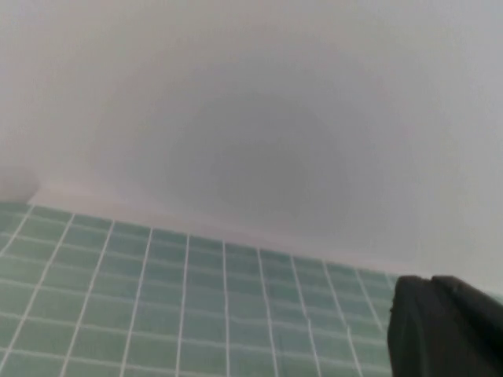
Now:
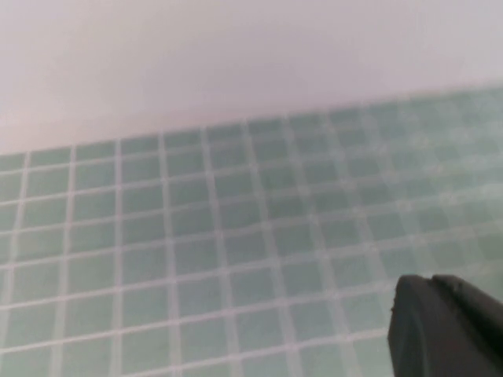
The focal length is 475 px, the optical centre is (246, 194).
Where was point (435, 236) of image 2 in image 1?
hidden
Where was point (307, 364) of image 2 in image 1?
out of view
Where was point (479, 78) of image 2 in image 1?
out of view
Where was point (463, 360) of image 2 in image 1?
on the gripper
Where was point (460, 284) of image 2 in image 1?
on the gripper
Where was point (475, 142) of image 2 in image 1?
out of view
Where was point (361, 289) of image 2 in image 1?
hidden
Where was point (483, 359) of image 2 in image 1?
on the gripper
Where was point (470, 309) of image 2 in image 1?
on the gripper
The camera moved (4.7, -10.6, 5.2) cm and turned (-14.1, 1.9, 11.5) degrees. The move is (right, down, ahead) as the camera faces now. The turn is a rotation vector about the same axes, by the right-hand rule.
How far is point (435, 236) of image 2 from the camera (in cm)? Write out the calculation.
In image 1: hidden, so can't triangulate
Estimated depth ≈ 50.4 cm
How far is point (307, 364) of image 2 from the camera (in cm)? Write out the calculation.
In image 1: out of view, so can't triangulate
Estimated depth ≈ 41.5 cm
